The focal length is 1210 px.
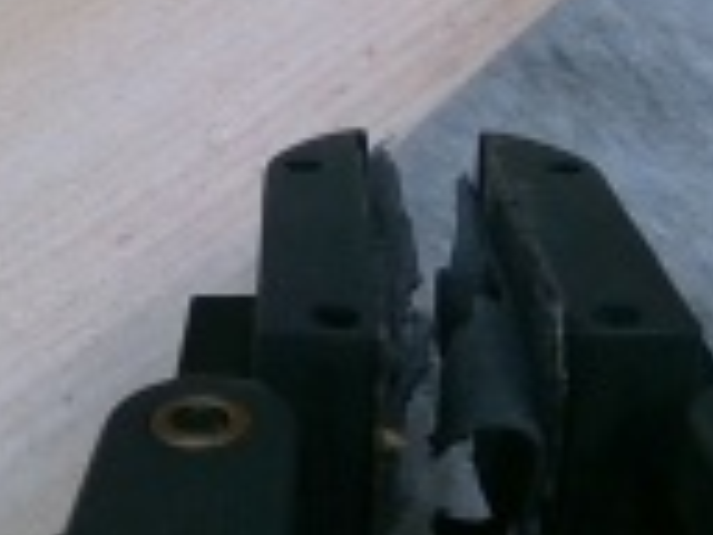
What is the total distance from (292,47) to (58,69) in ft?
0.094

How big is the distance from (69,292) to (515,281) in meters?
0.062

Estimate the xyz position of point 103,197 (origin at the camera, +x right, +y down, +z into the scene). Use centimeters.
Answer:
(-2.9, -0.8, 13.7)

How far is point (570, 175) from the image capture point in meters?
0.096

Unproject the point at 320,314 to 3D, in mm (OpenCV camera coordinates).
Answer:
(-2, 3, 77)

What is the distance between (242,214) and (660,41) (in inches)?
2.12

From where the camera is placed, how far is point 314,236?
85 millimetres

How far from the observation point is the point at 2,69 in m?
0.144

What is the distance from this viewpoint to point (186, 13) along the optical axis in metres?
0.149

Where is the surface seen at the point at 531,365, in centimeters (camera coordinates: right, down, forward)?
(1.2, 0.6, 8.1)

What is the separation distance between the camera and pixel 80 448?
124mm

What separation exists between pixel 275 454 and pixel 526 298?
0.081 feet

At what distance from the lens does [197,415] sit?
7.2 centimetres

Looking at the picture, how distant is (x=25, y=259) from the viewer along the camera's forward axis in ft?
0.437

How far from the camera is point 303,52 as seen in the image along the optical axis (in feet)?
0.485

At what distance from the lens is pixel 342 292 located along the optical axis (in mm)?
79
